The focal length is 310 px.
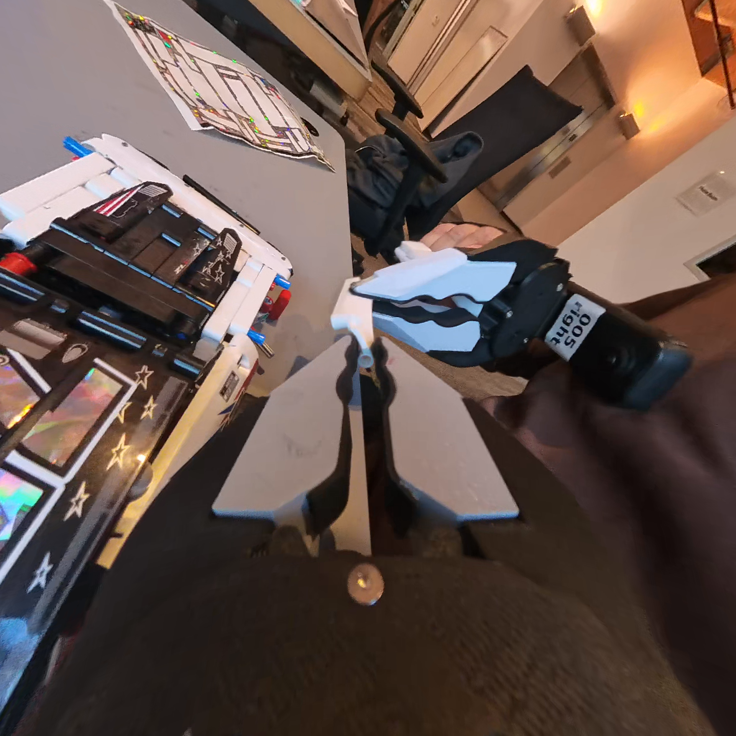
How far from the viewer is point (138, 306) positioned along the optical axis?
0.110 m

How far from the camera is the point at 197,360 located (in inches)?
3.82

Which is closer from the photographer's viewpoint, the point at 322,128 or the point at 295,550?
the point at 295,550

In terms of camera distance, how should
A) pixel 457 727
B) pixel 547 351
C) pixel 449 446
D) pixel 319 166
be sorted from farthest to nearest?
pixel 319 166 > pixel 547 351 > pixel 449 446 > pixel 457 727

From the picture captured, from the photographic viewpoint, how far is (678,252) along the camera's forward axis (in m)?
2.053

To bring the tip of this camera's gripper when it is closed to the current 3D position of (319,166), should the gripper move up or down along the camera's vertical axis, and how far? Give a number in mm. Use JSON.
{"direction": "up", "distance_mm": 243}

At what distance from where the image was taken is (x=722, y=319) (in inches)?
8.20

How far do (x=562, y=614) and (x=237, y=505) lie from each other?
0.198ft

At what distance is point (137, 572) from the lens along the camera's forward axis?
55mm

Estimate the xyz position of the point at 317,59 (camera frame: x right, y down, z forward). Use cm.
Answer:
(-7.2, -43.7, 43.8)

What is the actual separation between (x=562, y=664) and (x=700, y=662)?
0.519 feet

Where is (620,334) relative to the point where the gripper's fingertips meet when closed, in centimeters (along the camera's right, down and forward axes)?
(14.7, -0.4, 2.7)

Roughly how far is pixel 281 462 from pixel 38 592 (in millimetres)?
47

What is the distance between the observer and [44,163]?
17.0 cm

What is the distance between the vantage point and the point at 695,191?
81.32 inches

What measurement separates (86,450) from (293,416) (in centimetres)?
4.6

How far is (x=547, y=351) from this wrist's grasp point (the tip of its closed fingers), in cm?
26.5

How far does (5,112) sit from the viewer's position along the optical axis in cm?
17.1

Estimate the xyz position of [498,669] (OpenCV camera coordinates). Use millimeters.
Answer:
(17, 40, 41)

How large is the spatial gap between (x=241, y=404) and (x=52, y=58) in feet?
0.916

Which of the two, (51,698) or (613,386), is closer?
(51,698)

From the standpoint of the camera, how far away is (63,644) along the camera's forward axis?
0.061 meters

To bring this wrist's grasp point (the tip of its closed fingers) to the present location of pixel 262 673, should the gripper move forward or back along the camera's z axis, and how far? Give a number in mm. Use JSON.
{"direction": "back", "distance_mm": 111}

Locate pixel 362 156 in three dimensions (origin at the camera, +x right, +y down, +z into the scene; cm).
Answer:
(-1.8, -71.7, 104.9)

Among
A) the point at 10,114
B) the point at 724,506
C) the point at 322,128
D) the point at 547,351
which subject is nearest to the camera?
the point at 724,506

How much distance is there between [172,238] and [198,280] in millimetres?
23

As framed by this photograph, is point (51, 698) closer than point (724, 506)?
Yes
